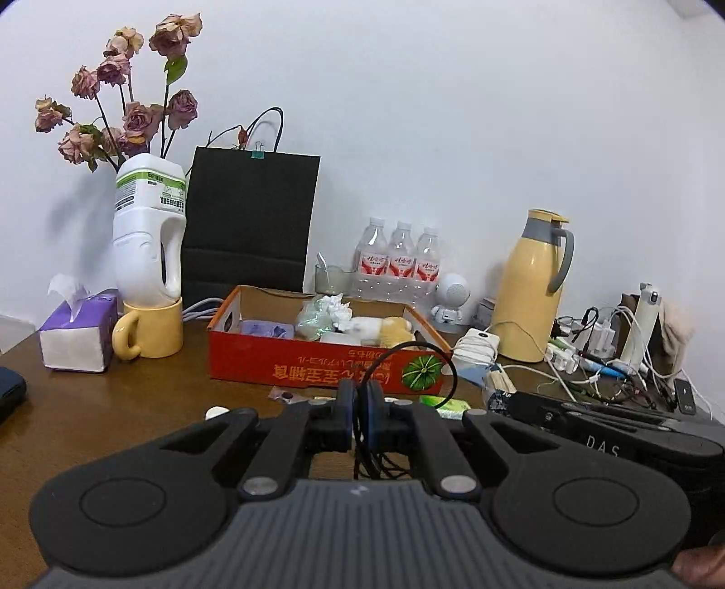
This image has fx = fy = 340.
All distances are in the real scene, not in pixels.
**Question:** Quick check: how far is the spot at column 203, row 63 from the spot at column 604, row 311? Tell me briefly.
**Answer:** I'd say 1.362 m.

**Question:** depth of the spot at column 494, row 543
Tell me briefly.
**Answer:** The spot at column 494, row 543 sits about 0.042 m away.

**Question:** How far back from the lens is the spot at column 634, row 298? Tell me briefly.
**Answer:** Roughly 0.803 m.

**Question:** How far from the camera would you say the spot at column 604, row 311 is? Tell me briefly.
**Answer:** It's about 0.930 m away.

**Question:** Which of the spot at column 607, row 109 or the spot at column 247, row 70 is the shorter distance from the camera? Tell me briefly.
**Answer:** The spot at column 247, row 70, I think.

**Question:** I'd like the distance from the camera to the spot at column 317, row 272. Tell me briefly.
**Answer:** 0.717 m or so.

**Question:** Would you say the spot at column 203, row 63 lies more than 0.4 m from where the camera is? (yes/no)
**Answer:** yes

